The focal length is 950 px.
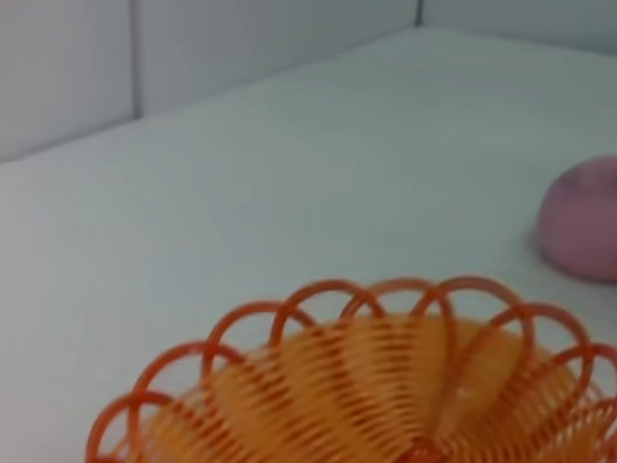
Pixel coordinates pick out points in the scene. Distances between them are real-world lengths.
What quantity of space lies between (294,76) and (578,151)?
223 millimetres

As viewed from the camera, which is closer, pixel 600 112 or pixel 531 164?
pixel 531 164

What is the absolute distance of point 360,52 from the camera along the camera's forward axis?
2.518ft

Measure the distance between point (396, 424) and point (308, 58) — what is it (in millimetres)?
467

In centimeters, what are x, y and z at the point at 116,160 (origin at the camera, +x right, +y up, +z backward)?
(-10.5, 3.9, -53.0)

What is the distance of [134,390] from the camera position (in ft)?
0.86

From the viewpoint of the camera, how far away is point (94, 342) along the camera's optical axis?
0.36 m

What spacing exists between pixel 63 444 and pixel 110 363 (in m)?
0.05

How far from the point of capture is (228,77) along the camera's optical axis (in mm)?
652

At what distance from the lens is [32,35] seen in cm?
50.7

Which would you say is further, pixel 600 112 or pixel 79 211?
pixel 600 112

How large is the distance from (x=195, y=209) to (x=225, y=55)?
0.655 feet

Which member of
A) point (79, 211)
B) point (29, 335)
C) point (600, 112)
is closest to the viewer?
point (29, 335)

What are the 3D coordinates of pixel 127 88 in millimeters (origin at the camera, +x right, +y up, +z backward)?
(-108, 86, -577)

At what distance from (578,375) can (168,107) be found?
0.36 m

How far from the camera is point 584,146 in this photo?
581mm

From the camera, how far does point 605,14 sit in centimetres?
77.5

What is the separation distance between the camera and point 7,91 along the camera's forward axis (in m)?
0.51

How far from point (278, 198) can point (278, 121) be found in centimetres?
12.5

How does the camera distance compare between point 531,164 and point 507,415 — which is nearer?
point 507,415

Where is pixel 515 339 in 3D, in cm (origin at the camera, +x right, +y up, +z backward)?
(6.8, -3.6, -31.2)

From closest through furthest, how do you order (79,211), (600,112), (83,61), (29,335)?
(29,335) → (79,211) → (83,61) → (600,112)

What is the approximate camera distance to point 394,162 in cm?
54.4
